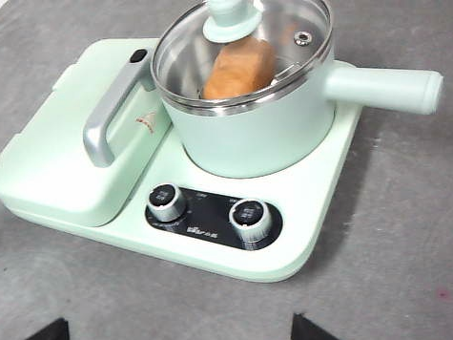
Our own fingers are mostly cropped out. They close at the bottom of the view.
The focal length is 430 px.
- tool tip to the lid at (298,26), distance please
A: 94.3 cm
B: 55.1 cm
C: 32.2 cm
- C: 32.2 cm
